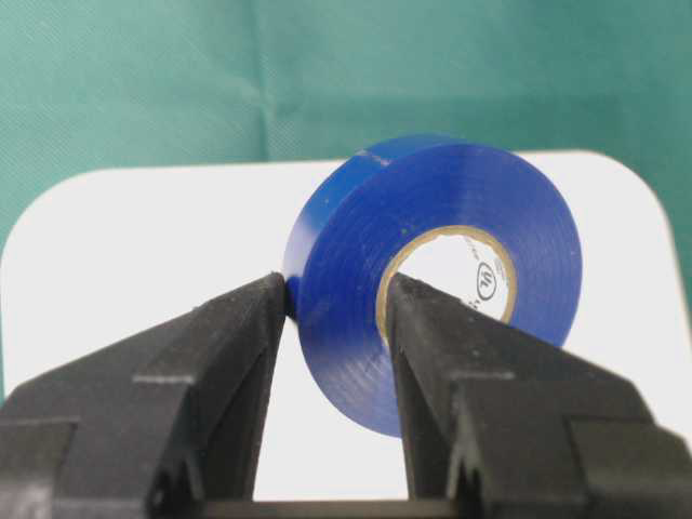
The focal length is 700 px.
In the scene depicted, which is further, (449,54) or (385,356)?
(449,54)

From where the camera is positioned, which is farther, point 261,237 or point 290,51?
point 290,51

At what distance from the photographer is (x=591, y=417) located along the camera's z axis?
0.080 m

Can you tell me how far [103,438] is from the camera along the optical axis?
7.9cm

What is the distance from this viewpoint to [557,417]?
0.080 m

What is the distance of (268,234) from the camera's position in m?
0.225

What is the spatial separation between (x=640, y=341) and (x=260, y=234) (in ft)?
0.477

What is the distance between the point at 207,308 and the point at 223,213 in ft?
0.327

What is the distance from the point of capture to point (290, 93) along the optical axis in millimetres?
265

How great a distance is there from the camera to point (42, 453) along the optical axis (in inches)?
3.08

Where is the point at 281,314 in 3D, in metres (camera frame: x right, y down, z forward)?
(-0.013, 0.010, 0.154)

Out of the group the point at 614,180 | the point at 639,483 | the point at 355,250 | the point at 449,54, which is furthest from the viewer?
the point at 449,54

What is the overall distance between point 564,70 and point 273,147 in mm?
133

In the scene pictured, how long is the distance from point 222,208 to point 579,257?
110 millimetres

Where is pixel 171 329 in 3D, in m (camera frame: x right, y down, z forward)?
(-0.027, 0.009, 0.111)

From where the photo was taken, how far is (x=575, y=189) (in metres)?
0.252

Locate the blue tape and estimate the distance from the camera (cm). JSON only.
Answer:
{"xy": [357, 276], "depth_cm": 14.2}

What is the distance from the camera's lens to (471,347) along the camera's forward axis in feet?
0.332
